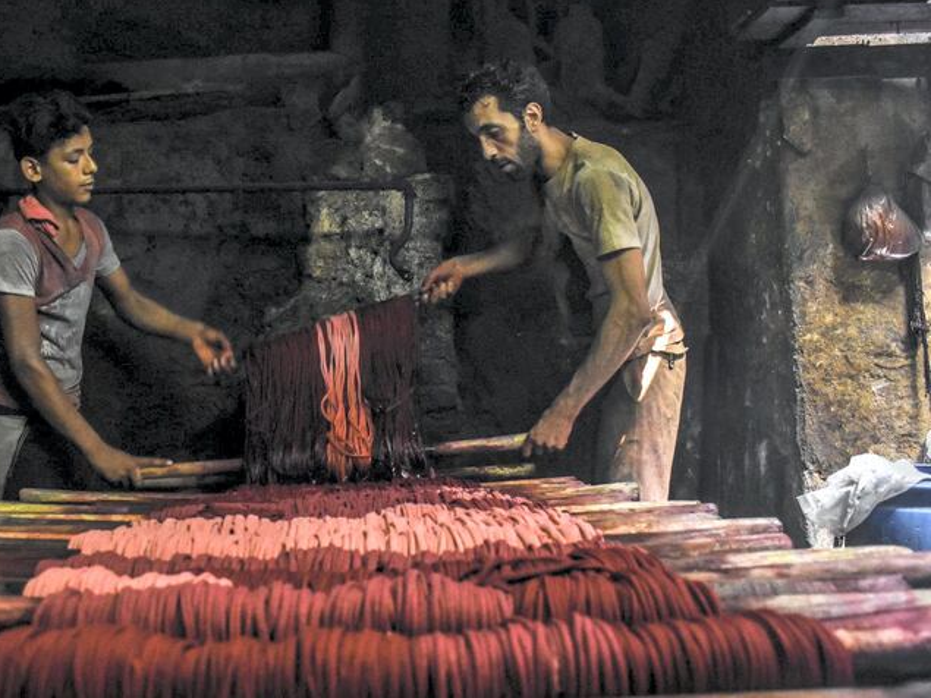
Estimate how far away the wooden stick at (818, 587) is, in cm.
179.0
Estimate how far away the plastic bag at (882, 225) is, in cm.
385.5
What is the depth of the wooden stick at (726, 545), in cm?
210.4
